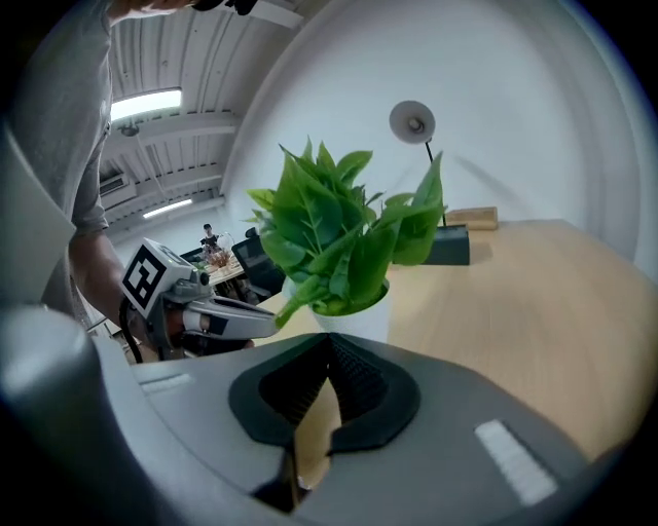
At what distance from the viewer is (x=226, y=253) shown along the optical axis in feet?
3.63

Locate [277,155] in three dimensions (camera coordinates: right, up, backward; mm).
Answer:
(-559, 1110, -1427)

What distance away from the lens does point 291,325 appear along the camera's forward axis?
31.5cm

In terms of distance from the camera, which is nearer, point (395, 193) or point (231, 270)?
point (395, 193)

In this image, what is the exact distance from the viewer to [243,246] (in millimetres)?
1091

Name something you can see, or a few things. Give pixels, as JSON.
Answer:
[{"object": "white pot", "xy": [356, 317]}]

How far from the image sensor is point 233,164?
92.92 inches

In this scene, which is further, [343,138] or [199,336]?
[343,138]

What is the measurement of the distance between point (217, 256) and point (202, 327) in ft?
3.97

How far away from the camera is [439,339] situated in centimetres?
17.5

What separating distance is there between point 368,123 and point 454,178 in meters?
0.58

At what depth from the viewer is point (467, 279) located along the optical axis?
25.9 centimetres

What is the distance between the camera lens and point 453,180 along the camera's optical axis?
0.58m

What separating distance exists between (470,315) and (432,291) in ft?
0.31

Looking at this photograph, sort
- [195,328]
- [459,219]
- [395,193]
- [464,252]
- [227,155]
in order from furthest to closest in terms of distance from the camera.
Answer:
1. [227,155]
2. [395,193]
3. [459,219]
4. [464,252]
5. [195,328]

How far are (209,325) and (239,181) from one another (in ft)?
10.51

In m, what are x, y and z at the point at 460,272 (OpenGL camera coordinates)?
(0.295, -0.030, -0.290)

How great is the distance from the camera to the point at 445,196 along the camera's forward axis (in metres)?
0.64
